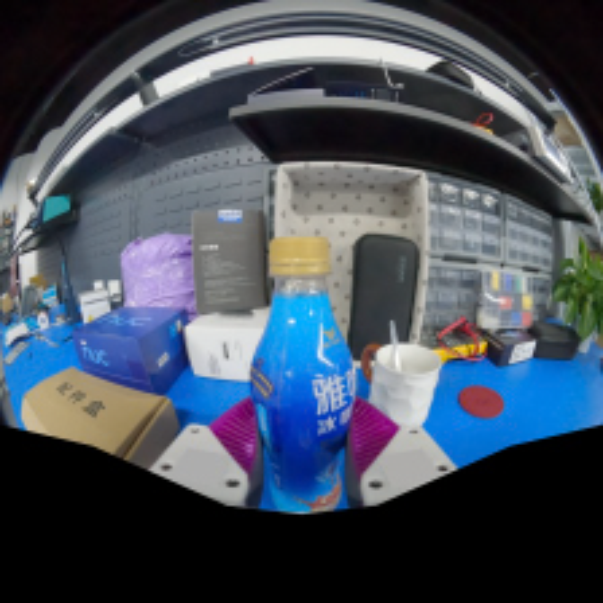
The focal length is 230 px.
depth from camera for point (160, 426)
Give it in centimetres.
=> 19.6
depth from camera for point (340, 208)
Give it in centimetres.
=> 41.5
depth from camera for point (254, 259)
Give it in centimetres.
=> 43.5
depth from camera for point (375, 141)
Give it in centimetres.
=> 40.2
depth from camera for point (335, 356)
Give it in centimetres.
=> 9.8
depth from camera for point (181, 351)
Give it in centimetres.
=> 38.4
